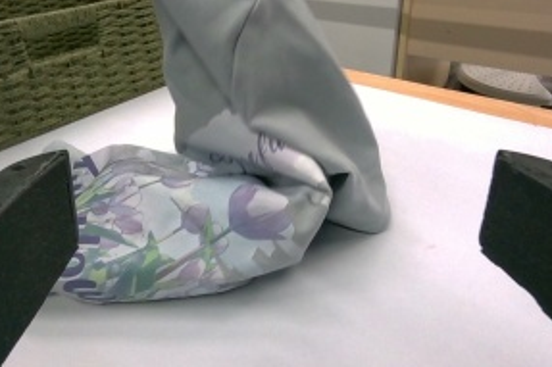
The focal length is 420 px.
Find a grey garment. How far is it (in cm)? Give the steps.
Pixel: (258, 85)
Edges: (170, 88), (330, 48)
Span in the image = √((330 - 170)² + (88 - 48)²) = 165 px
True span ≈ 9.7 cm
Distance = focal length · true span / span in the image = 420 · 9.7 / 165 = 24.7 cm
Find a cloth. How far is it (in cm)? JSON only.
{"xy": [202, 218], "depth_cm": 22.9}
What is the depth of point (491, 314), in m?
0.21
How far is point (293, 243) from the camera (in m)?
0.22
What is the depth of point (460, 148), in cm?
35.8
